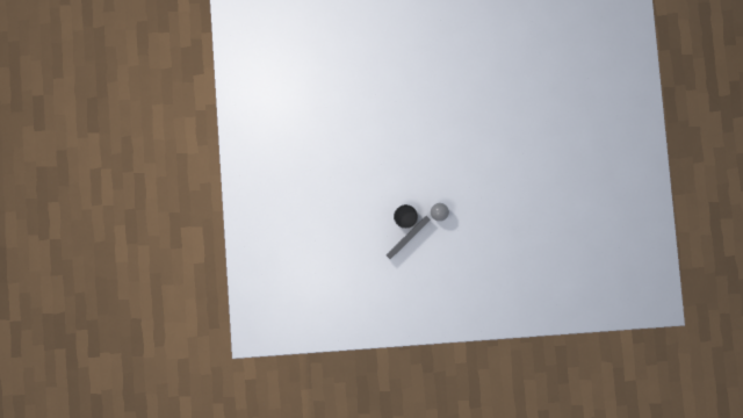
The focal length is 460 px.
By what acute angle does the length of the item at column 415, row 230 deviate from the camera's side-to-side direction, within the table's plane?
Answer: Roughly 44 deg
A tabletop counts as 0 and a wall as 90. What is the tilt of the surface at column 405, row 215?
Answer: Roughly 1 deg
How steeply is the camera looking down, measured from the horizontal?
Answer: Roughly 88 deg
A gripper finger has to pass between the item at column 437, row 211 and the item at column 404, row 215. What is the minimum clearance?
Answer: Roughly 2.8 cm
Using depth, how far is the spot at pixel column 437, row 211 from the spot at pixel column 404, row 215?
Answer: Roughly 7.4 cm
